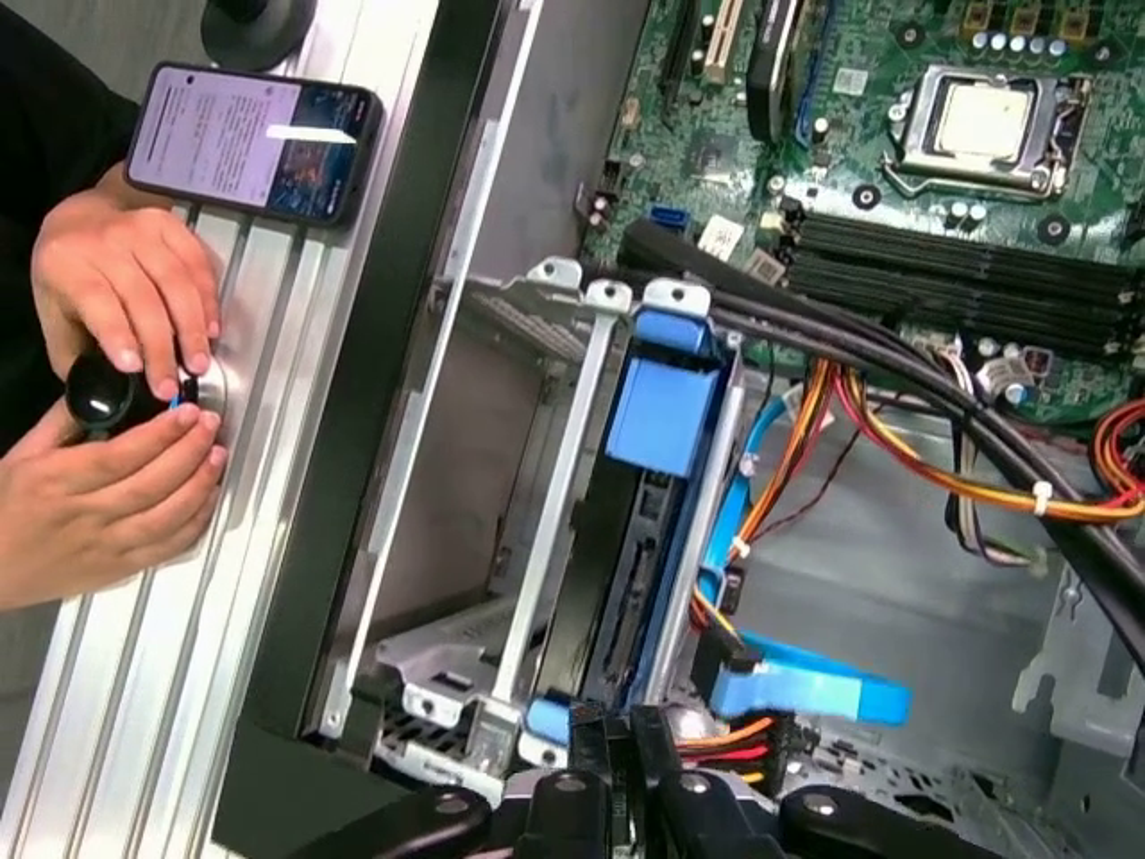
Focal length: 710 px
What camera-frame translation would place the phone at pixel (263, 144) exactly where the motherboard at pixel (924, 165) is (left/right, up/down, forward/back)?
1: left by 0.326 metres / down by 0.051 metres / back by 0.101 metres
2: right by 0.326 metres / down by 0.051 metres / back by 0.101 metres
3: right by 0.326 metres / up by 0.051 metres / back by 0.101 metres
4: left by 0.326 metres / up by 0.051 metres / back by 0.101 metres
2
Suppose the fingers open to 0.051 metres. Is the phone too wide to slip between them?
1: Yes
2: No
1
